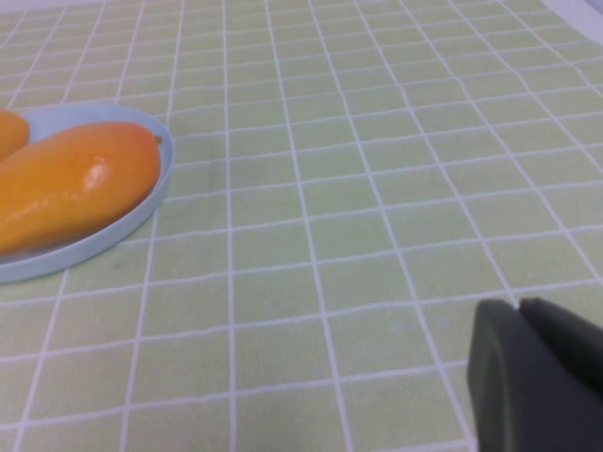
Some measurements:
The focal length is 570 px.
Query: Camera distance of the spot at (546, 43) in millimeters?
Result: 549
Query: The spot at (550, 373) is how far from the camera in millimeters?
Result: 86
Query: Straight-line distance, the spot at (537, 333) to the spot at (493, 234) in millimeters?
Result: 260
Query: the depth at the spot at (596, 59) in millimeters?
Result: 515
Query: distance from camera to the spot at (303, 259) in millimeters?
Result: 344
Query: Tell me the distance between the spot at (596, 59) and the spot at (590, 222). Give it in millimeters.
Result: 241
